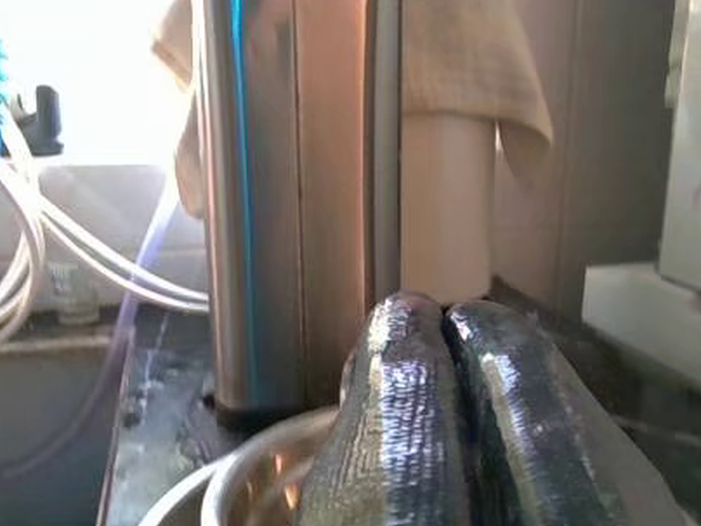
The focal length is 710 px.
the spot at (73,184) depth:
57.0 centimeters
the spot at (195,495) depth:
26.3 centimeters
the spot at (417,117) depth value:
46.4 centimeters
